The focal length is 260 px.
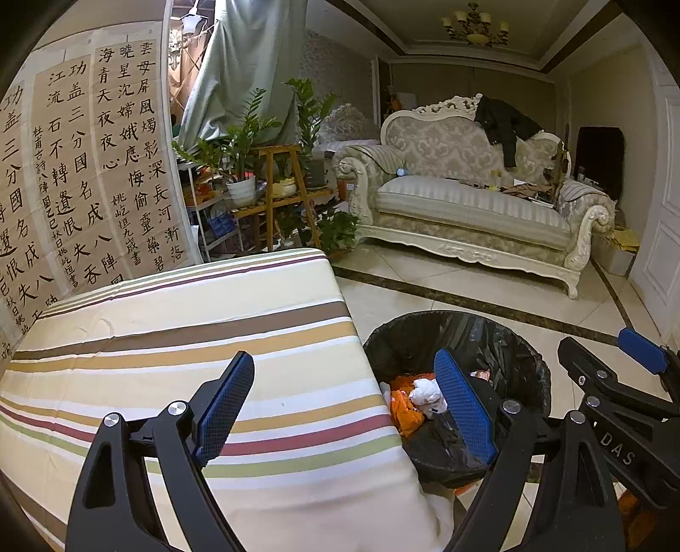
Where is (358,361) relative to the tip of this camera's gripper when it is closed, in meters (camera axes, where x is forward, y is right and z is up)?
(0.112, 0.015, -0.038)

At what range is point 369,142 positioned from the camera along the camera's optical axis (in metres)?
2.25

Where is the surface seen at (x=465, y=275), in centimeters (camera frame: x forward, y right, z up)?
(147.8, 75.1, 6.0)

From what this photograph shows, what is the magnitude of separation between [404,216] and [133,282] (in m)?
1.47

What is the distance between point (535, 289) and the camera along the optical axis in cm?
130.5

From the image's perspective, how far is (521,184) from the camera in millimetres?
1359

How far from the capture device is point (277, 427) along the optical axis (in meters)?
0.18

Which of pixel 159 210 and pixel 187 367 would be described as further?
pixel 159 210

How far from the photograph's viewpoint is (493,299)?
1.27 m

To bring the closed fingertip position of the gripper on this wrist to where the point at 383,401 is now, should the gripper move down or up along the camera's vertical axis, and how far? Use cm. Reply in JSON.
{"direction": "down", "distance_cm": 6.4}

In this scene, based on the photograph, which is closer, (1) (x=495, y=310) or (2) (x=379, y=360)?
(2) (x=379, y=360)

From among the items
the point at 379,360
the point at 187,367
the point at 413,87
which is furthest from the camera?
the point at 413,87

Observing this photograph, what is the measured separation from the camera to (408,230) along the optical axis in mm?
1583

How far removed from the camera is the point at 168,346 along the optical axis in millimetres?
258

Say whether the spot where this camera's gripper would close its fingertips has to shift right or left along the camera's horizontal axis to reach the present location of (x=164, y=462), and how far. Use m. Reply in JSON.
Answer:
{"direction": "left", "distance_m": 0.045}

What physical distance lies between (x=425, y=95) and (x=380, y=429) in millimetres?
5440

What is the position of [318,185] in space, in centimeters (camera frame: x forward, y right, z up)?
(135.6, -13.3, 54.6)

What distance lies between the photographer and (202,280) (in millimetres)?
381

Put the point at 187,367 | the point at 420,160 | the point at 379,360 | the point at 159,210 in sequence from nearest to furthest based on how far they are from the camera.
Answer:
1. the point at 187,367
2. the point at 379,360
3. the point at 159,210
4. the point at 420,160

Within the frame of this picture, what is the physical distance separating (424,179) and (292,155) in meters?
0.88

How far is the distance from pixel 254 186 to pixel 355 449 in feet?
4.14

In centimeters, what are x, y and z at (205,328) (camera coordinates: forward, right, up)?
(28.7, -17.1, -5.3)

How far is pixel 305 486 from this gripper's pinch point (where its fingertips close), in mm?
112

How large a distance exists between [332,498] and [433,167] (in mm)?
2109

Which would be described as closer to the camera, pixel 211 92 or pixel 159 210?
pixel 159 210

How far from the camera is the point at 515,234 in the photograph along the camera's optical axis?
1.22m

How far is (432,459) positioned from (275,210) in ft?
4.26
